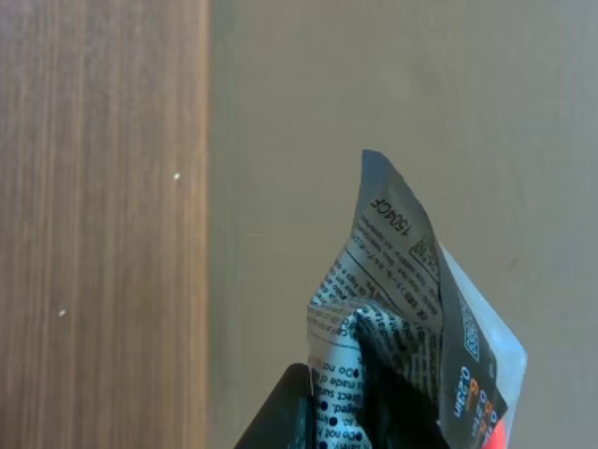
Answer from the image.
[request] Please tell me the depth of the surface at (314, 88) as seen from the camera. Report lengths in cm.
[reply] 30.4
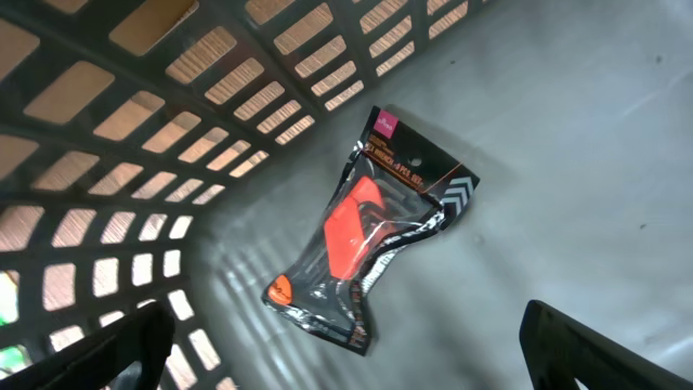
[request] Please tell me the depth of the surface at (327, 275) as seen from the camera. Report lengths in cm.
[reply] 22.4
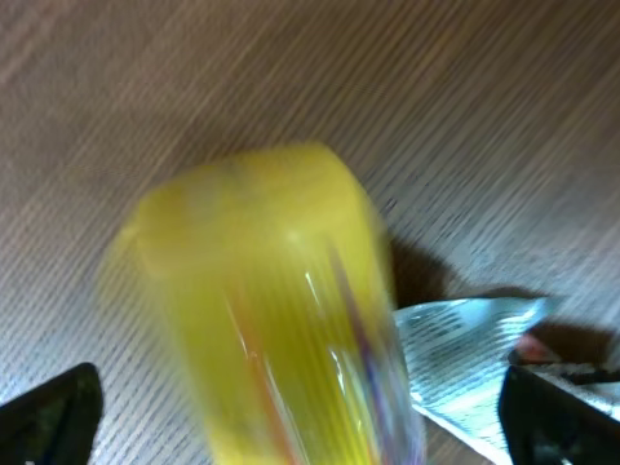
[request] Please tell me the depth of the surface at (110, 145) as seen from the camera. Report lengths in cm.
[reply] 13.3
